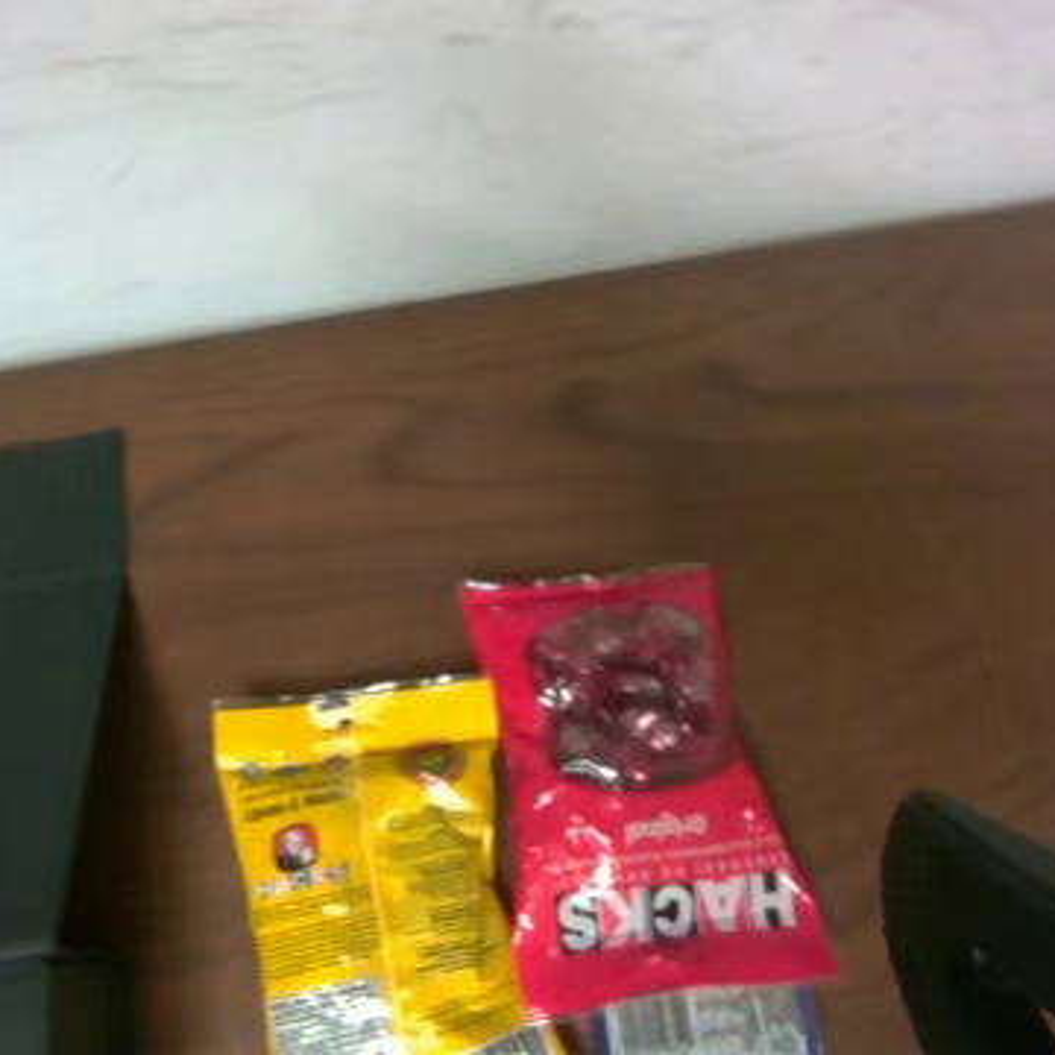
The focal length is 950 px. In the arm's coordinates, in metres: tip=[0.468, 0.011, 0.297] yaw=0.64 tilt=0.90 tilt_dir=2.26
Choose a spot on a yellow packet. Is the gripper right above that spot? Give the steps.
Yellow packet: pixel (353, 766)
Where the gripper would land: (464, 968)
Offset right in the picture ≈ -0.043 m
Offset up in the picture ≈ 0.073 m
Picture right, in the arm's axes = (cos(yaw), sin(yaw)) = (cos(0.64), sin(0.64)) = (0.802, 0.597)
Picture up, in the arm's axes = (-sin(yaw), cos(yaw)) = (-0.597, 0.802)
Move = offset right × picture right + offset up × picture up = -0.043 × (0.802, 0.597) + 0.073 × (-0.597, 0.802) = (-0.078, 0.033) m
Goal = tip + move = (0.468, 0.011) + (-0.078, 0.033) = (0.390, 0.044) m
Length of the move = √((-0.078)² + 0.033²) = 0.085 m
Lined up (within 0.02 m)? 0.085 ≥ 0.02, so no
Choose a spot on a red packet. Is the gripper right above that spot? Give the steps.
Red packet: pixel (666, 904)
Where the gripper would land: (464, 968)
Offset right in the picture ≈ 0.075 m
Offset up in the picture ≈ 0.022 m
Picture right, in the arm's axes = (cos(yaw), sin(yaw)) = (cos(0.64), sin(0.64)) = (0.802, 0.597)
Picture up, in the arm's axes = (-sin(yaw), cos(yaw)) = (-0.597, 0.802)
Move = offset right × picture right + offset up × picture up = 0.075 × (0.802, 0.597) + 0.022 × (-0.597, 0.802) = (0.047, 0.062) m
Goal = tip + move = (0.468, 0.011) + (0.047, 0.062) = (0.515, 0.073) m
Length of the move = √(0.047² + 0.062²) = 0.078 m
Lined up (within 0.02 m)? 0.078 ≥ 0.02, so no
